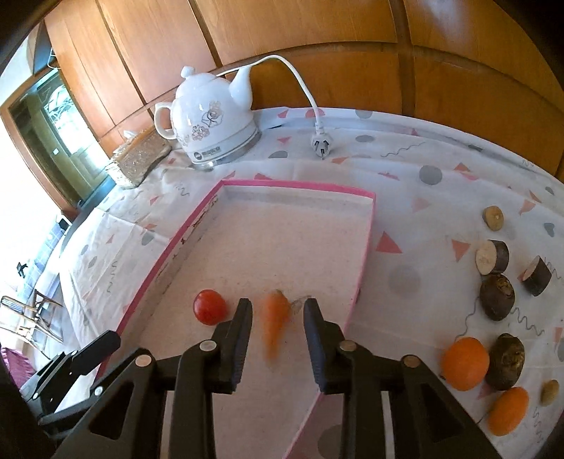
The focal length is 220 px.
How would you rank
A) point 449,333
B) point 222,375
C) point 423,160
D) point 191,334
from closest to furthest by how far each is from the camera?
point 222,375
point 449,333
point 191,334
point 423,160

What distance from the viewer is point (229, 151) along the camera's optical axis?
34.8cm

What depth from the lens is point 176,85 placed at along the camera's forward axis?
1.412ft

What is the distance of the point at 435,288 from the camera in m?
0.14

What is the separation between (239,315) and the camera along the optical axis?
10.0 cm

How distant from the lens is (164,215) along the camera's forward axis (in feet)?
1.00

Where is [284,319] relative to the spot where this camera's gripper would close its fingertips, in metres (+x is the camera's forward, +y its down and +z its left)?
(0.033, 0.020, -0.004)

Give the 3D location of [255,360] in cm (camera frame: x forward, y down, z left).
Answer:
(14.7, 8.6, 1.7)

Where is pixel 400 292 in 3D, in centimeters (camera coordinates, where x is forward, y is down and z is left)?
(15.3, 3.7, -10.0)

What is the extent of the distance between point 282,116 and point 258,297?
0.35m

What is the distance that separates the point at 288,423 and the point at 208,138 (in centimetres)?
38.3

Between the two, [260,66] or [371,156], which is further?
[260,66]

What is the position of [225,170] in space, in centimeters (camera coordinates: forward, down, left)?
(31.6, -11.8, 8.1)

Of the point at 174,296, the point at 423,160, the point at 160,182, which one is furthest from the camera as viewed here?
the point at 160,182

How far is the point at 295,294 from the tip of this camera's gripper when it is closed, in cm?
4.6

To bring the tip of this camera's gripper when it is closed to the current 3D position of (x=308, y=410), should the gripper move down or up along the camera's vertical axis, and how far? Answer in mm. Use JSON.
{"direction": "down", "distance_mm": 74}

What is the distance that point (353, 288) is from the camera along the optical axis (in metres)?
0.16

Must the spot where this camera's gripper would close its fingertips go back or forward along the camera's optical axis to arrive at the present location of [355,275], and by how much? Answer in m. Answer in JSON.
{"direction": "forward", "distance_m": 0.038}

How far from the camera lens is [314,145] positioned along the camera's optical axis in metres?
0.29

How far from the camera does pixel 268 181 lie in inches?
9.14

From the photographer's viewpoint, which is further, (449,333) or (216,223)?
(216,223)

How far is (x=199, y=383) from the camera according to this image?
0.186 ft

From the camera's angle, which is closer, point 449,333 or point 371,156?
point 449,333

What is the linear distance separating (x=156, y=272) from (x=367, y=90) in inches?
16.47

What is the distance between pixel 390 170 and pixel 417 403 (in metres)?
0.24

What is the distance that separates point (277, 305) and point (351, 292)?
59 millimetres

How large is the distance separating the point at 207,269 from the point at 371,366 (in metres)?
0.18
